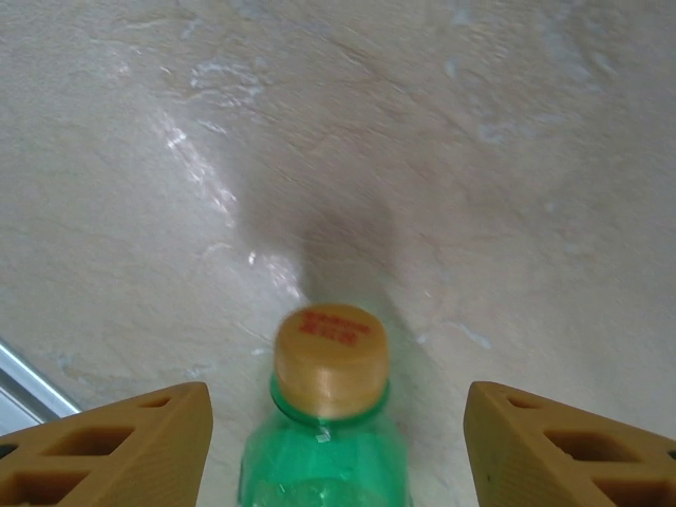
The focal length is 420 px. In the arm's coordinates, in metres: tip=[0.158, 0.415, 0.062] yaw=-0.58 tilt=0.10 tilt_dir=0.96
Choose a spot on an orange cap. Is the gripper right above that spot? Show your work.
Orange cap: pixel (331, 359)
Going straight down, the gripper lands at: (338, 386)
Gap right in the picture ≈ -0.002 m
Gap up in the picture ≈ 0.006 m
Picture right, in the arm's axes = (cos(yaw), sin(yaw)) = (cos(-0.58), sin(-0.58)) = (0.836, -0.548)
Picture up, in the arm's axes = (-sin(yaw), cos(yaw)) = (0.548, 0.836)
Move = gap right × picture right + gap up × picture up = -0.002 × (0.836, -0.548) + 0.006 × (0.548, 0.836) = (0.002, 0.006) m
New position = tip + move = (0.158, 0.415) + (0.002, 0.006) = (0.160, 0.421) m
Distance to move = √(0.002² + 0.006²) = 0.006 m
Lined up (within 0.02 m)? 0.006 < 0.02, so yes
